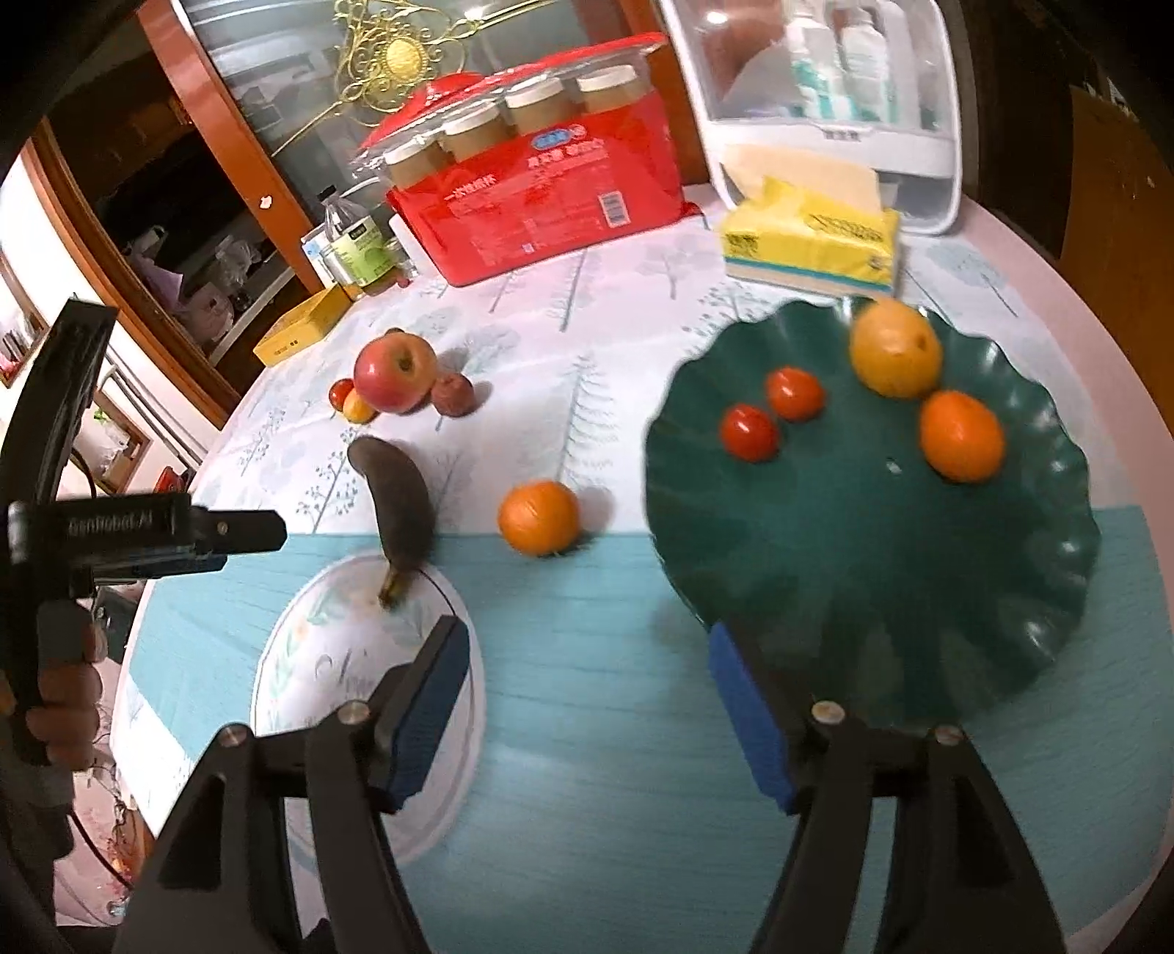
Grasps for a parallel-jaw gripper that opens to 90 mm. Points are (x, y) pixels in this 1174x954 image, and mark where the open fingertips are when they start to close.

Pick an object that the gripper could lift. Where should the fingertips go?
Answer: [[552, 590], [568, 481]]

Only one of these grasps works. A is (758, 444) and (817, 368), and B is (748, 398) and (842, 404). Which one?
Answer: B

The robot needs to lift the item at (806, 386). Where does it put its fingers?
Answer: [[748, 393], [842, 415]]

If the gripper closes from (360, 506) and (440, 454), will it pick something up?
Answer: Yes

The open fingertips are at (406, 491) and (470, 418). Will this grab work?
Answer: No

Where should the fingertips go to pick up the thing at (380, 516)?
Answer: [[373, 515], [440, 467]]

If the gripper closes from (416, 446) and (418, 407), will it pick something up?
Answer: No

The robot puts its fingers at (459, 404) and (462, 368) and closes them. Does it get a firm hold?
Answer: No

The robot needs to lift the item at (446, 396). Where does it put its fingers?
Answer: [[431, 424], [488, 382]]

